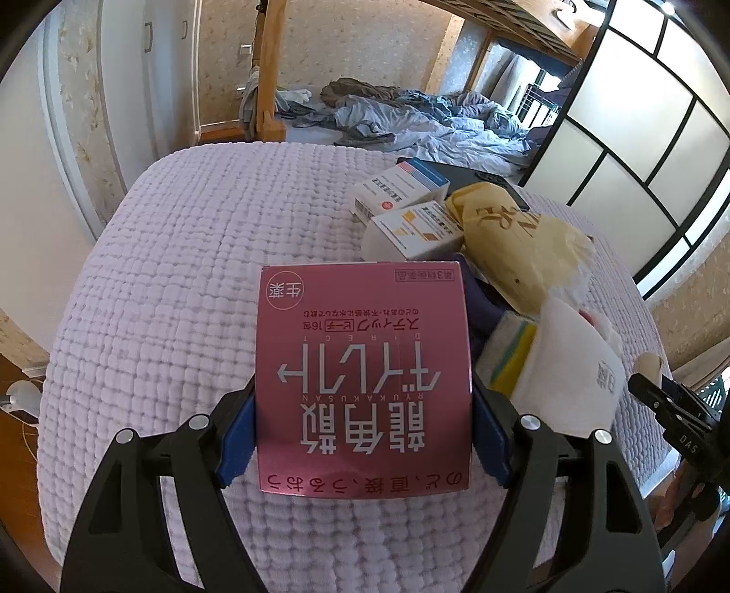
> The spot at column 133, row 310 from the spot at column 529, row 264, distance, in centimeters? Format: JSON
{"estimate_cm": 24.6}
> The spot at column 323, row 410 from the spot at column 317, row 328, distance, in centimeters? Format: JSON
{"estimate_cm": 2.8}
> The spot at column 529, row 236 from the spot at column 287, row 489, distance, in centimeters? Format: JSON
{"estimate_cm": 18.0}
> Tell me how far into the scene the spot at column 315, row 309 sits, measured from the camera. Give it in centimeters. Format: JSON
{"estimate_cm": 9.5}
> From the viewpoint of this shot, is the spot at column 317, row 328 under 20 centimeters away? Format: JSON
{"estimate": true}
